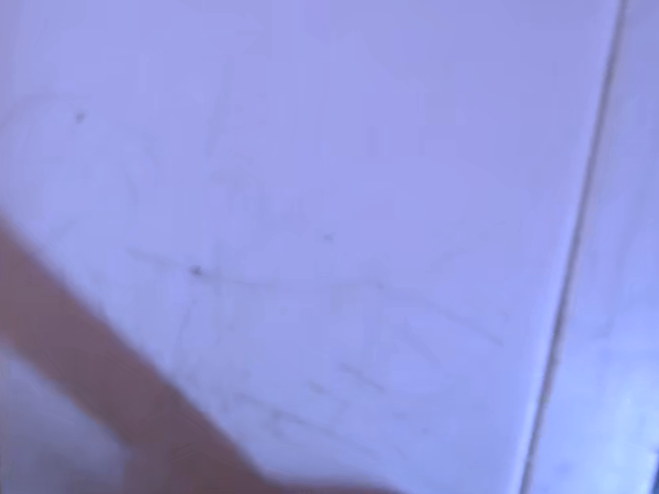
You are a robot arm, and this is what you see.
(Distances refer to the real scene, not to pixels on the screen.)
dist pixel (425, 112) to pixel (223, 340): 3.6 centimetres
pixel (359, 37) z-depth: 8.2 centimetres
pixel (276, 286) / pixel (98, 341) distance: 2.4 centimetres
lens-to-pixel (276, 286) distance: 8.9 centimetres
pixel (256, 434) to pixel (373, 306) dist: 2.2 centimetres
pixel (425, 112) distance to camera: 8.8 centimetres
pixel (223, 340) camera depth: 8.8 centimetres
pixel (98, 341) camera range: 8.0 centimetres
